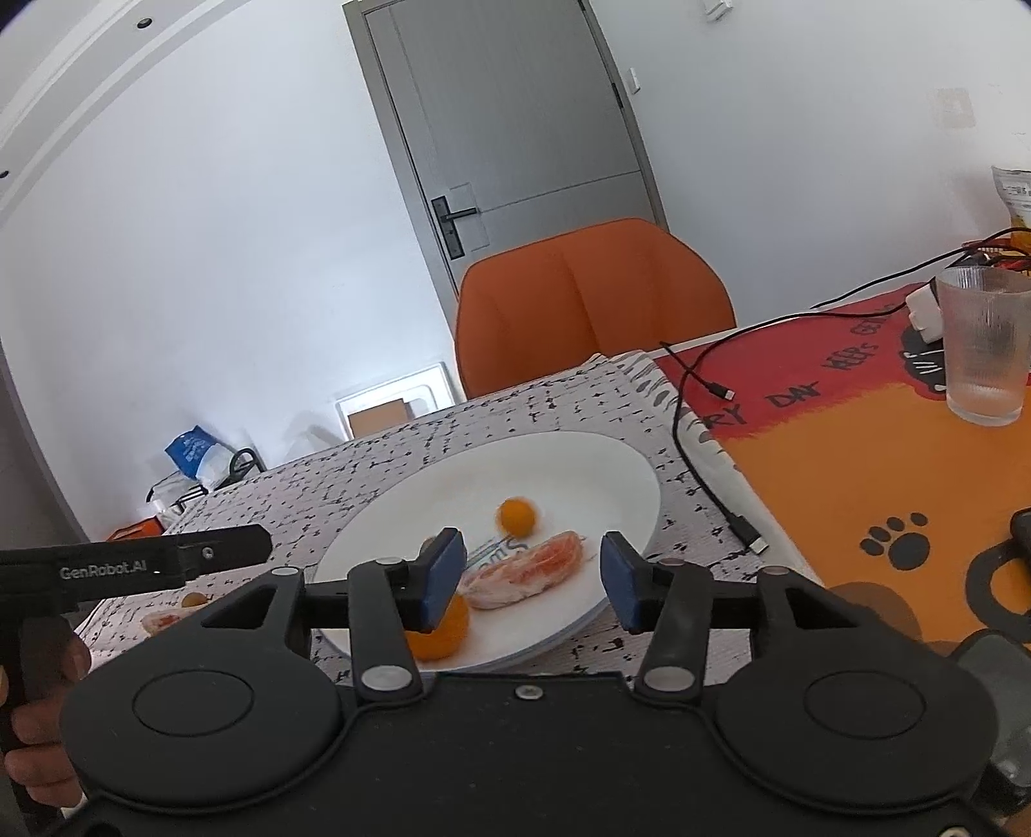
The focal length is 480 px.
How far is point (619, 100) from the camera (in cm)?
145.6
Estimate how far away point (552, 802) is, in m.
0.04
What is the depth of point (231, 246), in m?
1.55
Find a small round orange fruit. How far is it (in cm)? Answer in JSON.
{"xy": [517, 515], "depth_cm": 28.7}
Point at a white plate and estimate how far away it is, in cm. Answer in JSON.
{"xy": [580, 463], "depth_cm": 30.7}
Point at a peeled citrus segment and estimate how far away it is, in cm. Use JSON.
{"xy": [535, 570], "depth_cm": 23.3}
